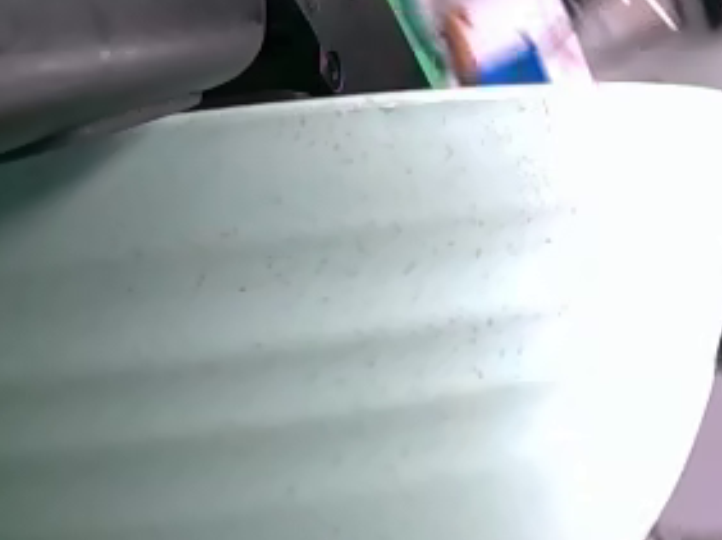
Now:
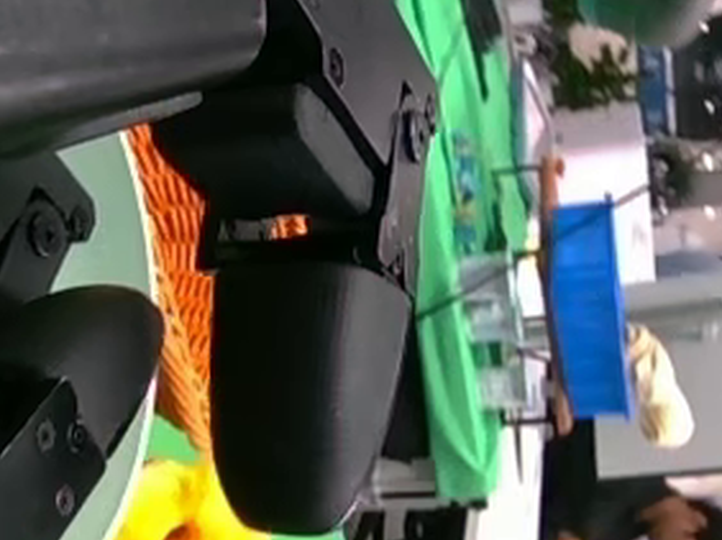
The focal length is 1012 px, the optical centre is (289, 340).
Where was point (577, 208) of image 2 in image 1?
[496, 57]
